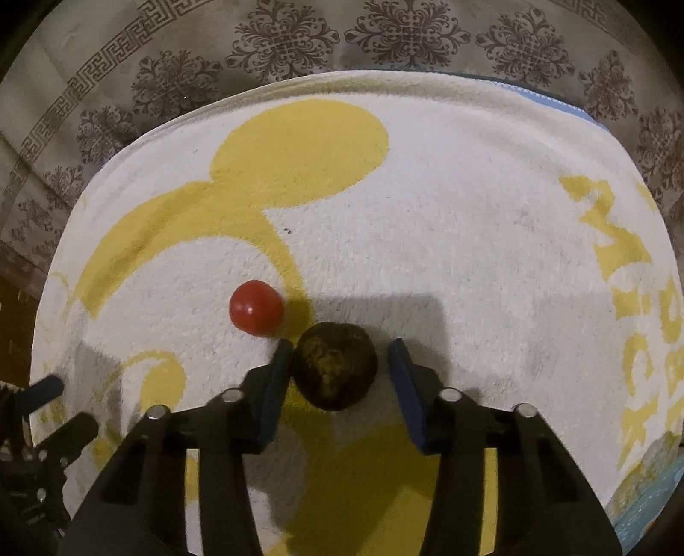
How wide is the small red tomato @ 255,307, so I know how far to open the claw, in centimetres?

2.8 cm

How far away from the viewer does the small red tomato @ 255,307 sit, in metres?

0.120 m

